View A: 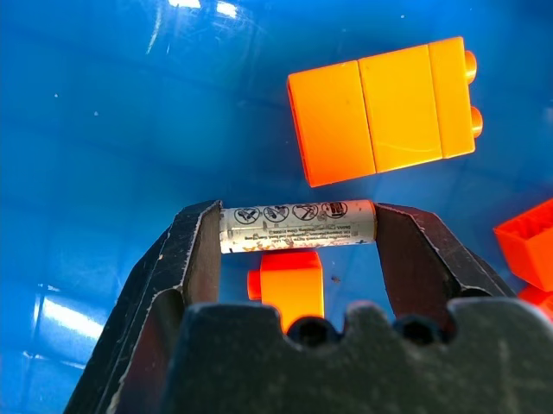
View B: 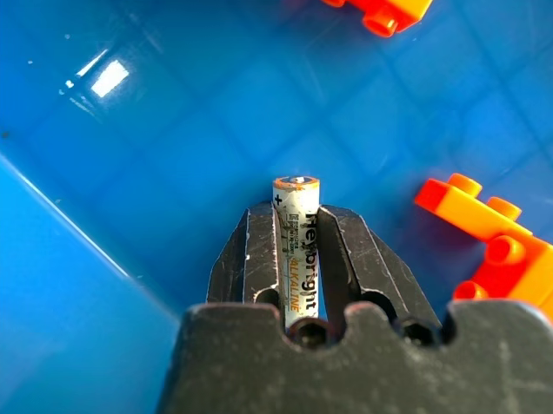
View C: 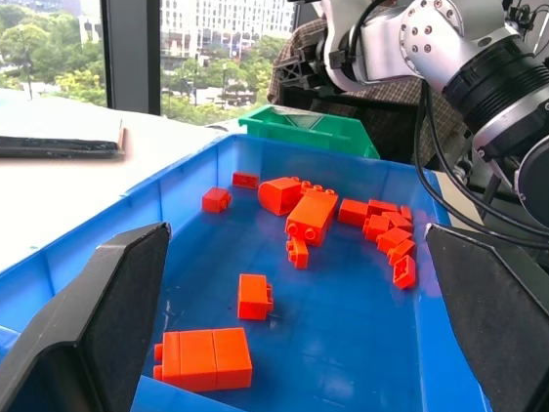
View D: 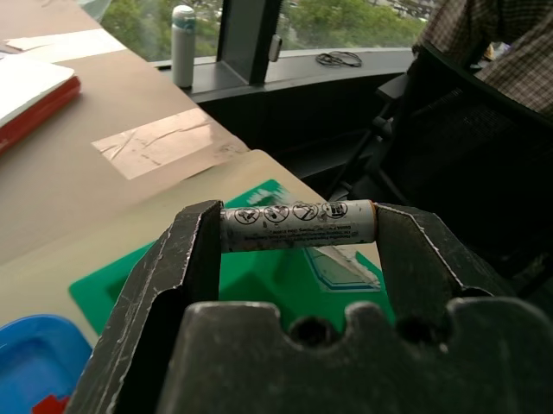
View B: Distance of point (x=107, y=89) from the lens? About 9.8 centimetres
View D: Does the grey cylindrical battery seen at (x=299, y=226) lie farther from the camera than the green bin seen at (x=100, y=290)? No
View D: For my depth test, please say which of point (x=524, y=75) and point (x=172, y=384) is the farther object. Point (x=524, y=75)
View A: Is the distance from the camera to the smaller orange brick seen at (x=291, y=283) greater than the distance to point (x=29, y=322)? No
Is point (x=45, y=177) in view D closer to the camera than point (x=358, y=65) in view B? No
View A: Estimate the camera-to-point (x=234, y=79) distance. About 10.5 centimetres
